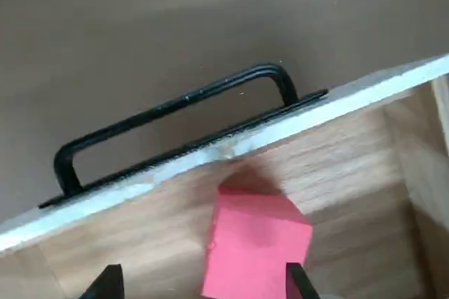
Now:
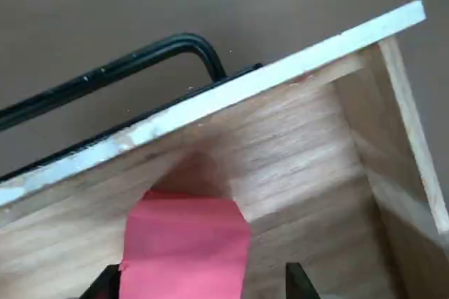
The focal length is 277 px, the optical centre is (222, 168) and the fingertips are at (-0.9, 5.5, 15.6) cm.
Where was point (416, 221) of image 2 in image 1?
[448, 223]
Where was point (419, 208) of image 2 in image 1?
out of view
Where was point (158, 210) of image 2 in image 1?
[236, 205]
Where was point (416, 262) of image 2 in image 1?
[446, 259]
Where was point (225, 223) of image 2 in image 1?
[288, 217]
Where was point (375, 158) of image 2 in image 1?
[414, 168]
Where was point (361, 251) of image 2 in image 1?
[394, 246]
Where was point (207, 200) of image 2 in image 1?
[270, 197]
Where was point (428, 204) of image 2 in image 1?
out of view
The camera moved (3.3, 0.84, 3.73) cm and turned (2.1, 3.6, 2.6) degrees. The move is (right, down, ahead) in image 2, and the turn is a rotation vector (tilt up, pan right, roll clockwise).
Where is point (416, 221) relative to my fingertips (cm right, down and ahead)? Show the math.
Match in image 1: (448, 223)
Lens distortion: small
With the camera's turn undone = (448, 223) rotated by (-2.1, -3.6, -2.6) degrees = (424, 221)
Shift in x = 424 − 416 = 8 px, too small to triangulate
Depth ≈ 17.1 cm
Right of the camera = (x − centre x) × depth / focal length = (416 − 222) × 17.1 / 277 = 12.0 cm
Down from the camera = (y − centre y) × depth / focal length = (221 − 168) × 17.1 / 277 = 3.3 cm
From the fingertips = (right, down, depth) − fingertips = (12.0, 3.3, 17.1) − (-0.9, 5.5, 15.6) = (12.9, -2.2, 1.5) cm
Between the fingers? no
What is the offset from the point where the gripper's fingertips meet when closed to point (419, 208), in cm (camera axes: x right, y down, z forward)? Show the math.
Match in image 1: out of view, so can't triangulate
Depth ≈ 16.2 cm
Right of the camera ≈ 11.7 cm
Down from the camera ≈ 2.4 cm
From the fingertips = (right, down, depth) − fingertips = (11.7, 2.4, 16.2) − (-0.9, 5.5, 15.6) = (12.6, -3.1, 0.6) cm
Between the fingers? no
